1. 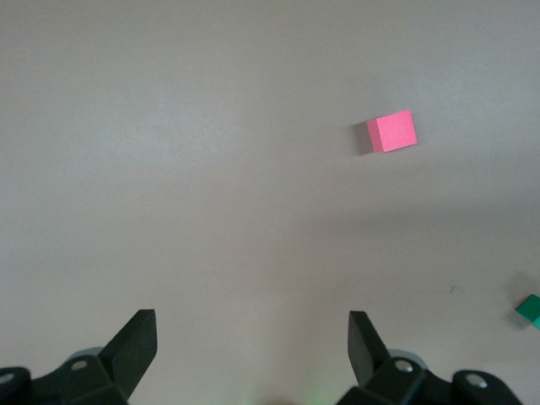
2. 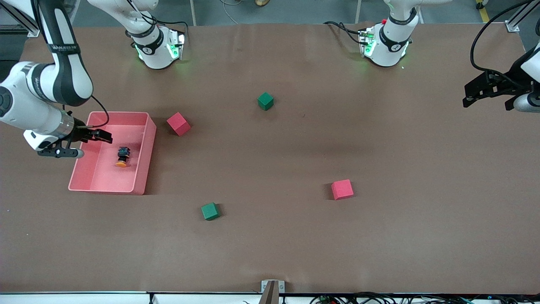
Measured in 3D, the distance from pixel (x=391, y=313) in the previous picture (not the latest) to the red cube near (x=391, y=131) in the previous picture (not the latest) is 376 mm.
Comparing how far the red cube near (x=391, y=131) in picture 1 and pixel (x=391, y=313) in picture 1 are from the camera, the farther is pixel (x=391, y=313) in picture 1.
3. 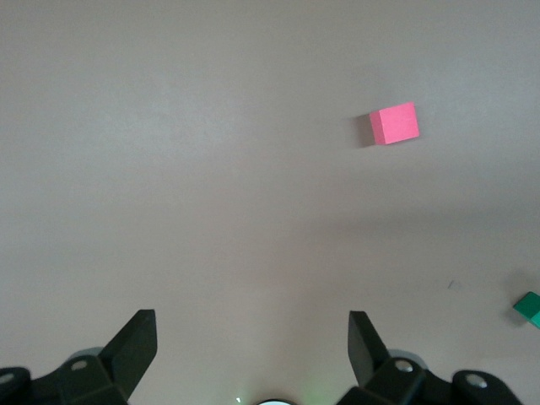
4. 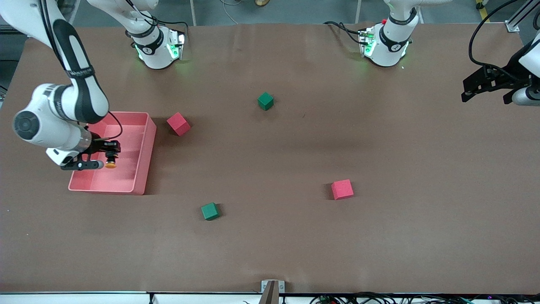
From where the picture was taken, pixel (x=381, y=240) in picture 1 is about 654 mm away.
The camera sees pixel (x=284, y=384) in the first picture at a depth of 715 mm.
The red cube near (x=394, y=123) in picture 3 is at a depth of 555 mm.
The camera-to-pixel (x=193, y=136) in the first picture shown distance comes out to 623 mm.
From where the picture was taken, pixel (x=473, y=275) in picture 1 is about 665 mm away.
